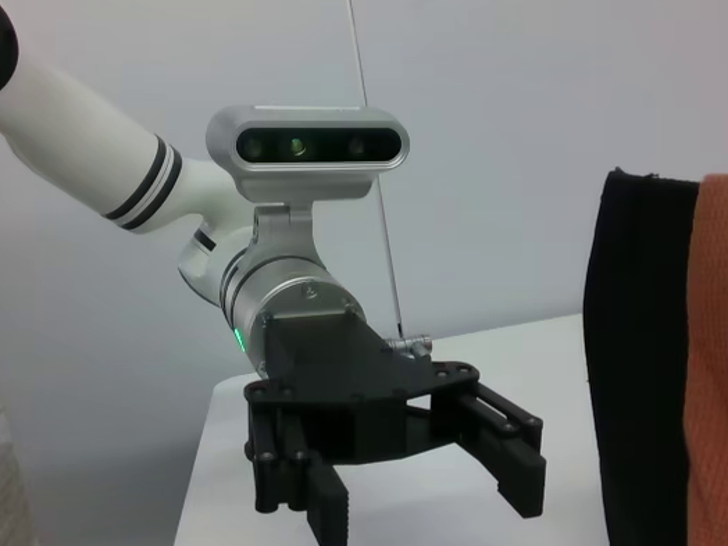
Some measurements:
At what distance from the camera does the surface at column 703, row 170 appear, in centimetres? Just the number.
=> 84.6
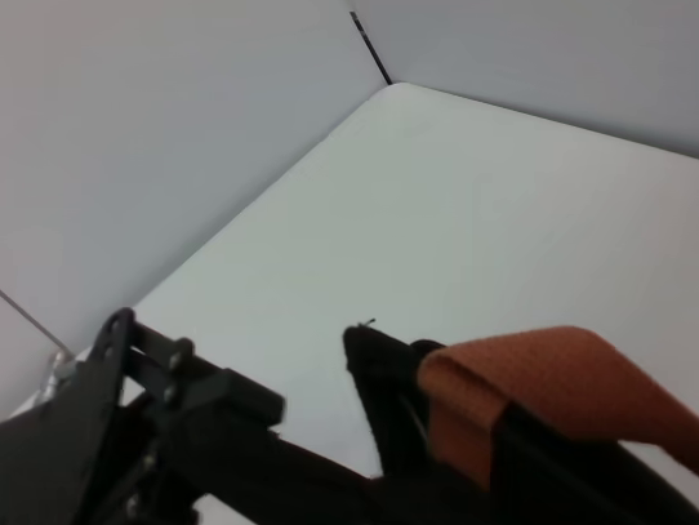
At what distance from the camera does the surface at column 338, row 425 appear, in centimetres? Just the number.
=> 50.0
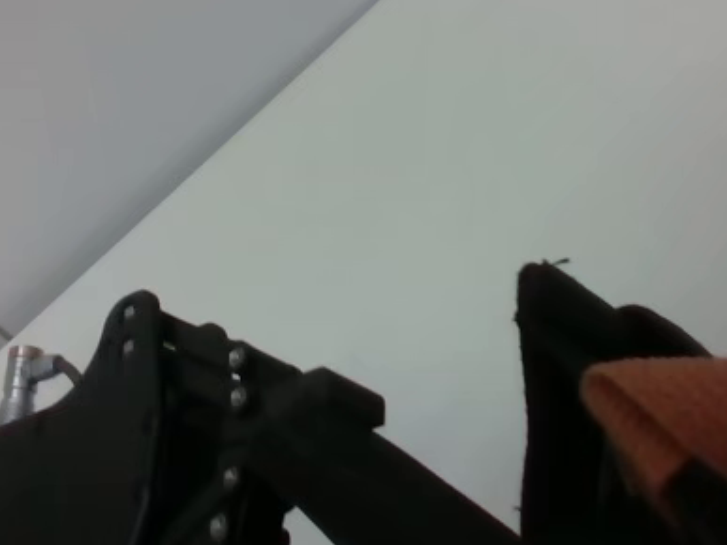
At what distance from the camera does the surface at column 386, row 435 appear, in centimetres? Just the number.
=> 50.6
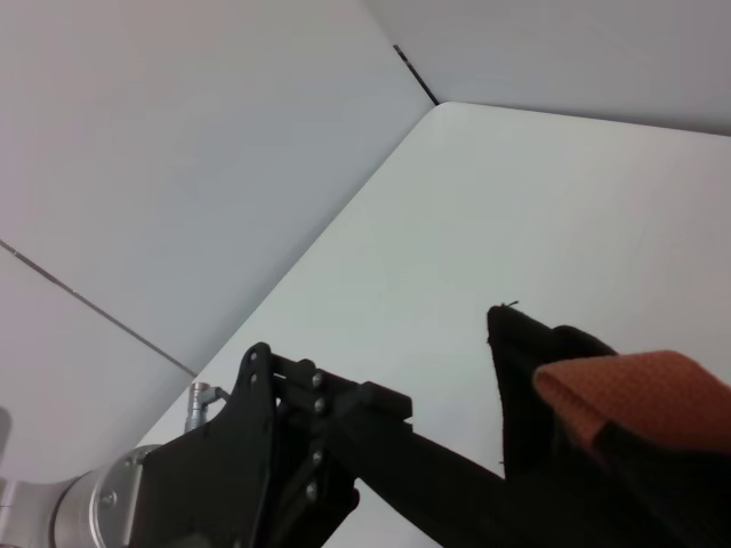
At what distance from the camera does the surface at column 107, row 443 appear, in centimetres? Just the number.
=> 71.7
